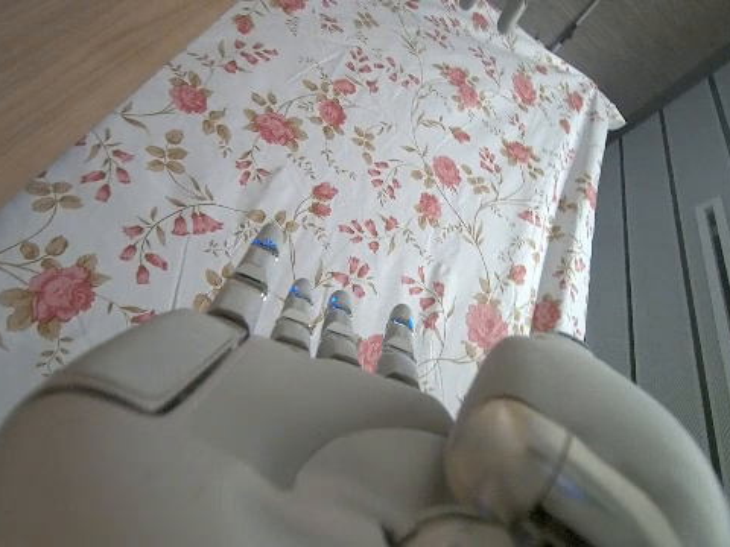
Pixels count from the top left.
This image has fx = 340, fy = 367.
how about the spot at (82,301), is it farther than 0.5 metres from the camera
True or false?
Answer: False.
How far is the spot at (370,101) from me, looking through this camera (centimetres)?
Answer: It's 61.8 centimetres away.
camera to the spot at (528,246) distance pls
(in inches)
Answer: I'd estimate 25.2 inches.
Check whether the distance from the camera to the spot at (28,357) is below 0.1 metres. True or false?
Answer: False.
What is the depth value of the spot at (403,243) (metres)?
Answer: About 0.548 metres from the camera.
